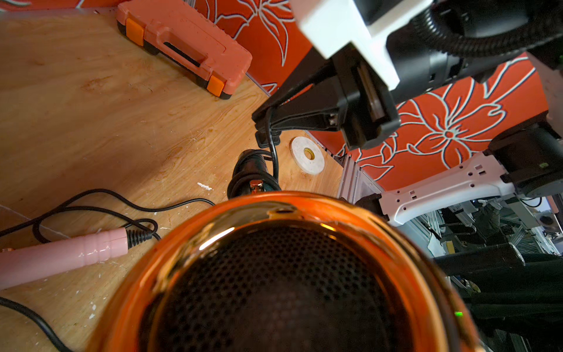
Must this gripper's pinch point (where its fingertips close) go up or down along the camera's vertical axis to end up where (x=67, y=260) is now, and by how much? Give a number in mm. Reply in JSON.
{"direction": "down", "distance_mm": 43}

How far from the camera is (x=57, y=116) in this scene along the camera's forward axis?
0.996 feet

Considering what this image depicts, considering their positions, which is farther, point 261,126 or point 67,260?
point 67,260

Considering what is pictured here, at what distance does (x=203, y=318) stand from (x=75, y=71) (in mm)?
494

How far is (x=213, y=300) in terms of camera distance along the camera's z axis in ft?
0.216

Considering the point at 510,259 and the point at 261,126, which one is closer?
the point at 261,126

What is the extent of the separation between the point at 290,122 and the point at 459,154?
2.273 ft

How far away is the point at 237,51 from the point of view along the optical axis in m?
0.561

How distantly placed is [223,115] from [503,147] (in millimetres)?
556

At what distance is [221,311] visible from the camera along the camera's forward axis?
0.210 feet

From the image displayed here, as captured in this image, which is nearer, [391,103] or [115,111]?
[391,103]

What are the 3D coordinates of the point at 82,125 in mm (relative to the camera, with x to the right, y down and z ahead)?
(-325, -67, 315)

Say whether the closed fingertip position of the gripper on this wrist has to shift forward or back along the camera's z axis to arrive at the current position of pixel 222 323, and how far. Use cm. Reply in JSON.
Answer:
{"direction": "back", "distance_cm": 3.4}

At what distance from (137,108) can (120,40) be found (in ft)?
0.586

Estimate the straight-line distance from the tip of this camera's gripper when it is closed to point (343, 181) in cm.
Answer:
59.7

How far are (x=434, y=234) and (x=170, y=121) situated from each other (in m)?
1.043

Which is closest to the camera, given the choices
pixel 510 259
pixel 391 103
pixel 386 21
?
pixel 386 21

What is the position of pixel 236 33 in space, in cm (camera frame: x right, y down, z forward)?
(-16.2, -42.8, 66.0)

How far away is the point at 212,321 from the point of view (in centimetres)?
6.2

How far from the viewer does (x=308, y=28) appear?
88 mm

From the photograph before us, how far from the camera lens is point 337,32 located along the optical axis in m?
0.091

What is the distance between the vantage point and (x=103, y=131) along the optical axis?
32.9cm

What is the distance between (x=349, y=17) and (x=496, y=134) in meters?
0.727

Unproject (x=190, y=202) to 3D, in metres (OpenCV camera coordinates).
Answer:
(-0.169, 0.054, 0.352)

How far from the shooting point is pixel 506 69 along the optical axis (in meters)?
0.469

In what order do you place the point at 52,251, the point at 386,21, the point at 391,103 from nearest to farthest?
the point at 386,21 < the point at 391,103 < the point at 52,251

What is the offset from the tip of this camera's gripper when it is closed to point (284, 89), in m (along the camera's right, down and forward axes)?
(0.000, -0.115, 0.073)
